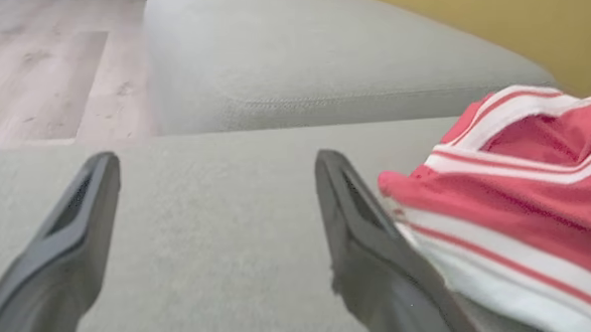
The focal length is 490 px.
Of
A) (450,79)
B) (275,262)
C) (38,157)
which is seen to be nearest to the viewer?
(275,262)

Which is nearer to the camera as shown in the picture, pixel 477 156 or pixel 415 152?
pixel 477 156

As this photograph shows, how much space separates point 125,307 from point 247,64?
0.511m

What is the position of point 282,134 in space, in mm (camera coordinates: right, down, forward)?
(-12, -29, 445)

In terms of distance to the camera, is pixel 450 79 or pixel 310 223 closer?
pixel 310 223

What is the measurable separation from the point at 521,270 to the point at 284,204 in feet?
0.454

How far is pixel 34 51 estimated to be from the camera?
1.871 m

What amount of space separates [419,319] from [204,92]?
2.110ft

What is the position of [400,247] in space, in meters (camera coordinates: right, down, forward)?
(0.016, 0.013, 0.082)

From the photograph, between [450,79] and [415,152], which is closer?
[415,152]

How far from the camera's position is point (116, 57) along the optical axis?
1.859 m

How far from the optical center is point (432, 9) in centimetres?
119.7

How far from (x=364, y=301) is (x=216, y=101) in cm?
59.2

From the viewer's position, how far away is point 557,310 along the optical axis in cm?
23.3

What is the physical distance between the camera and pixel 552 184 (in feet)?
0.813

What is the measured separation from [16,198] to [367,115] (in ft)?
1.532

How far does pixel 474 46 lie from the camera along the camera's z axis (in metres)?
0.857

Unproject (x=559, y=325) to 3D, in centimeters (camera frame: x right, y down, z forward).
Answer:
(10.9, 6.6, 22.9)

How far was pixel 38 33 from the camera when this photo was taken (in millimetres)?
2103

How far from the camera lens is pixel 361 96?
0.674 metres

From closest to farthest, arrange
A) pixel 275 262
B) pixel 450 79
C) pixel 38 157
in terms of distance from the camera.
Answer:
pixel 275 262, pixel 38 157, pixel 450 79

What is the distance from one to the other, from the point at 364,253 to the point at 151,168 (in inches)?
12.24

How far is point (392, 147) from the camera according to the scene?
0.426m
